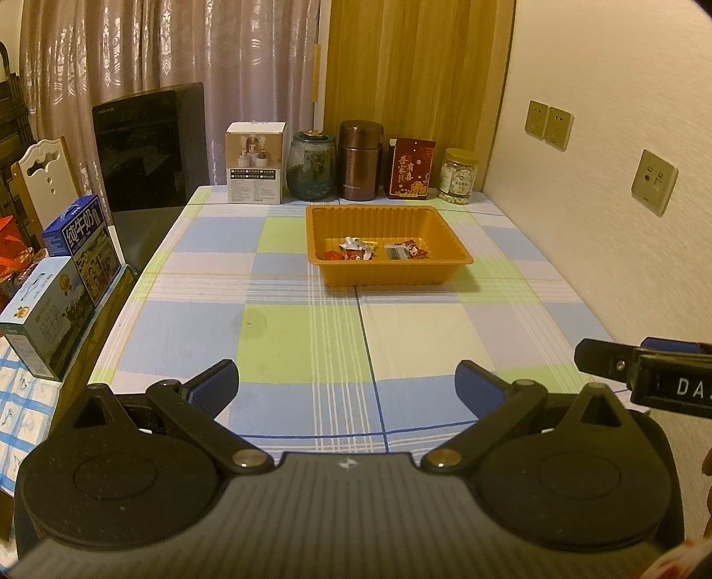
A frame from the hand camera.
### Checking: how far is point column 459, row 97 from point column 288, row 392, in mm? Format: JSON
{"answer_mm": 841}

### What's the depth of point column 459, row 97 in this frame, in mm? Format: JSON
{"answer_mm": 777}

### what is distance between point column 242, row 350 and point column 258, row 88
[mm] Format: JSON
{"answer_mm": 1440}

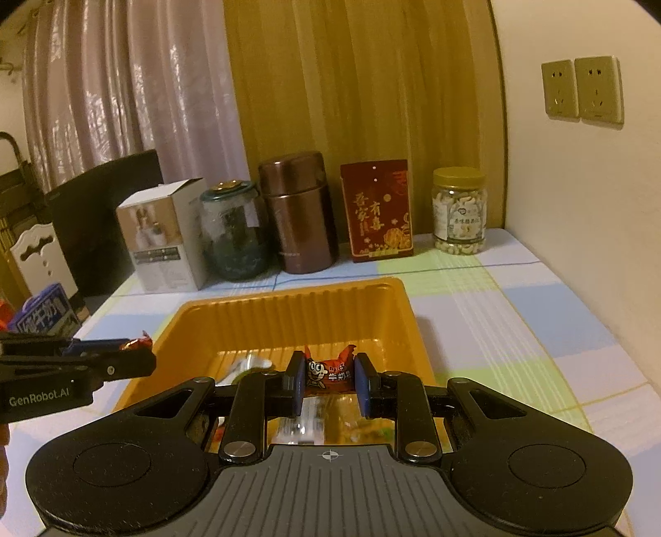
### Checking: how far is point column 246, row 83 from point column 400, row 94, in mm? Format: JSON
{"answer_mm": 275}

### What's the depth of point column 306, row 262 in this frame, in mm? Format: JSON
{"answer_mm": 512}

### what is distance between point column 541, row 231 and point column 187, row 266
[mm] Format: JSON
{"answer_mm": 615}

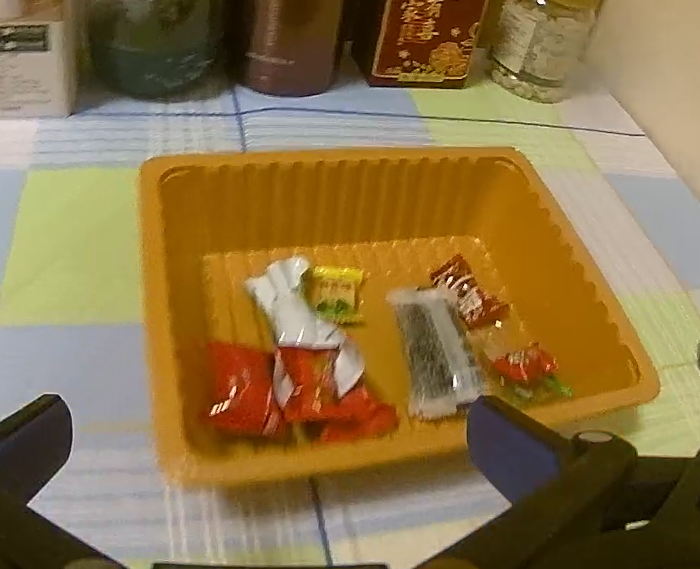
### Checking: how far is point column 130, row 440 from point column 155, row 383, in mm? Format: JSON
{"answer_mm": 65}

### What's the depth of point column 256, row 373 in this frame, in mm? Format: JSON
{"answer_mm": 308}

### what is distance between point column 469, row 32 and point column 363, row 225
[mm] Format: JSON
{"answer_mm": 258}

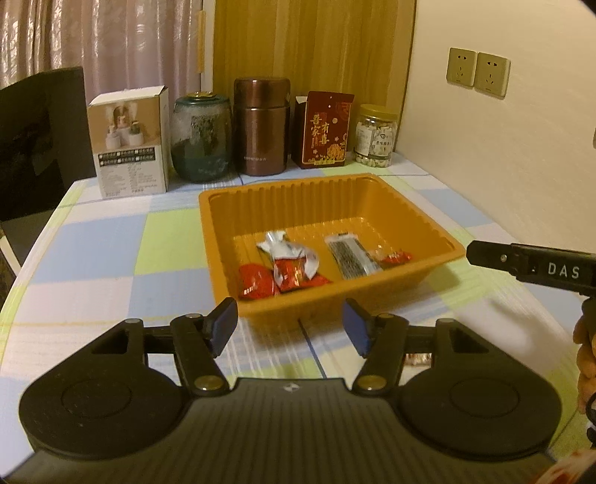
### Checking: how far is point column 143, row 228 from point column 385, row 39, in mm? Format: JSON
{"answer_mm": 681}

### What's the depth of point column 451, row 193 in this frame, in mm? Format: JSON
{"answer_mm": 552}

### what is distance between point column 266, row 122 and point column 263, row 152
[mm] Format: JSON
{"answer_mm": 59}

